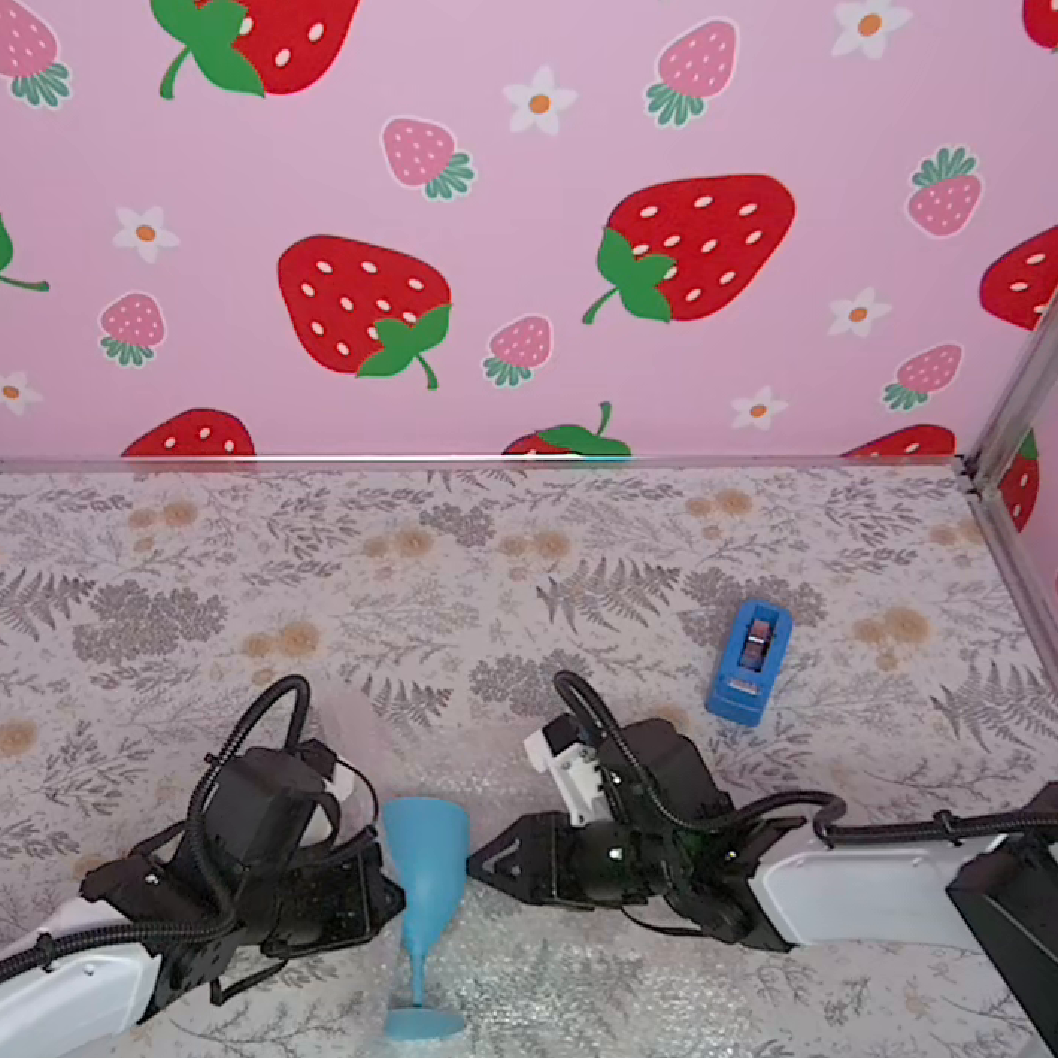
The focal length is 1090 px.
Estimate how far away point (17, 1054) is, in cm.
51.3
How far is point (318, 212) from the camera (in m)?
1.047
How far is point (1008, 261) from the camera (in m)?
1.083
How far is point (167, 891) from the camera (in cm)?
64.1
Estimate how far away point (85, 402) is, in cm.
121.0
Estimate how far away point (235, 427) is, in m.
1.237
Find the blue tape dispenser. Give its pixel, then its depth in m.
(754, 648), 1.026 m
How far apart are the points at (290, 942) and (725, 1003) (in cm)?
36.4
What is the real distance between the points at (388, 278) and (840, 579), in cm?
56.2
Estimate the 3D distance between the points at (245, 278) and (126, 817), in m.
0.536
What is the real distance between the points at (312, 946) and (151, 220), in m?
0.688
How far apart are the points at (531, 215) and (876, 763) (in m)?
0.605
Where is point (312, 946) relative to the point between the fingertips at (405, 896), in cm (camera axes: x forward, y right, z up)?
-7.6, -6.4, -1.3
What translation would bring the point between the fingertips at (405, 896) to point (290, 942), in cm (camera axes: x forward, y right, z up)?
-10.8, -7.6, 0.1
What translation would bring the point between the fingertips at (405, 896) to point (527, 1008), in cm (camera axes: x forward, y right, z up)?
1.8, 9.6, -9.3
